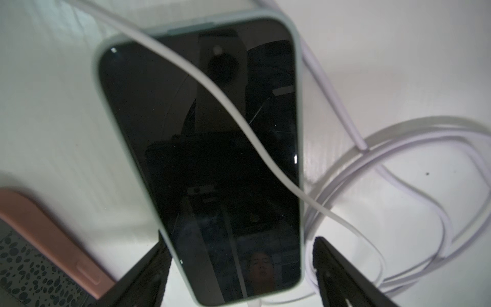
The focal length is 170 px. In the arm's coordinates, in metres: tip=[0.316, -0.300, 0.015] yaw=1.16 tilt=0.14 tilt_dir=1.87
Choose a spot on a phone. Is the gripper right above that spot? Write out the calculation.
Phone: pixel (229, 211)
Where the gripper would land: (243, 244)
Gap right in the image ≈ -0.007 m
Gap up in the image ≈ 0.022 m
Image right, in the arm's axes = (cos(yaw), sin(yaw)) = (cos(1.16), sin(1.16)) = (0.399, 0.917)
Image up, in the arm's axes = (-sin(yaw), cos(yaw)) = (-0.917, 0.399)
Move = gap right · image right + gap up · image up = -0.007 · (0.399, 0.917) + 0.022 · (-0.917, 0.399) = (-0.023, 0.002) m
Target = tip + move = (0.316, -0.300) + (-0.023, 0.002) = (0.293, -0.298) m
Length of the move = √((-0.023)² + 0.002²) = 0.023 m
Lined up (within 0.02 m)? 0.023 ≥ 0.02, so no
